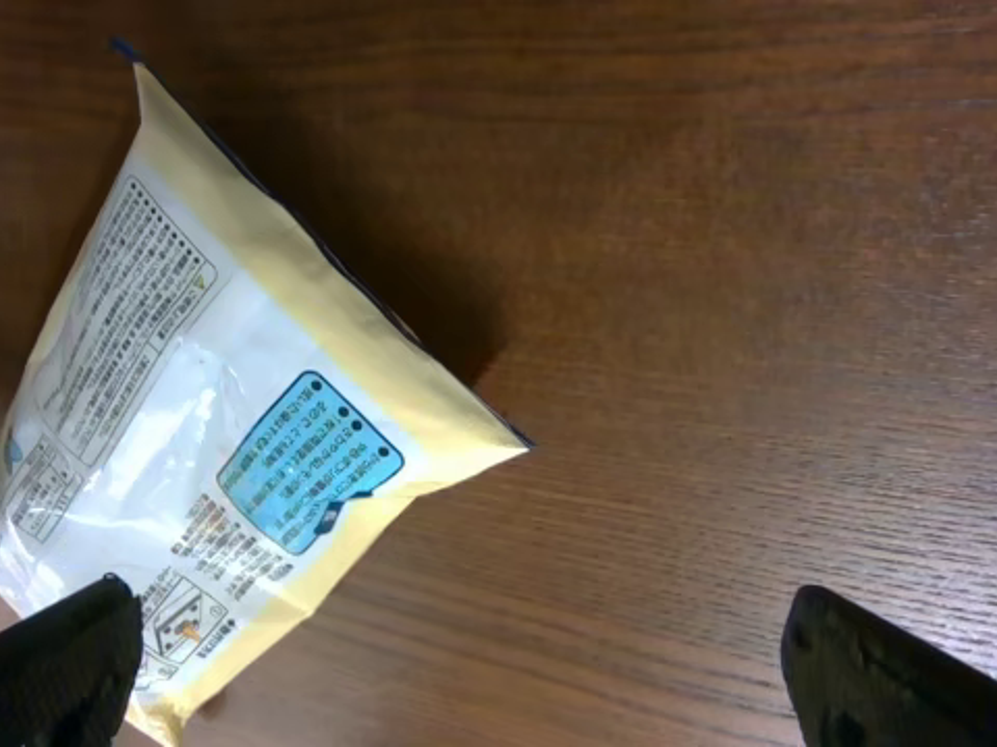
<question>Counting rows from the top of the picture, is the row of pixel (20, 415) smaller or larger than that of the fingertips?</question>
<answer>Smaller</answer>
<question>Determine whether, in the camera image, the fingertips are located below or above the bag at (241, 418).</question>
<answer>Below</answer>
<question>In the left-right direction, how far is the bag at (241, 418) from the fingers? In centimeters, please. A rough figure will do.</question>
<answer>Left: 6 centimeters</answer>
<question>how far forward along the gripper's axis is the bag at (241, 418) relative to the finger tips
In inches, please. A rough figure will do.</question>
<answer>~3 inches</answer>
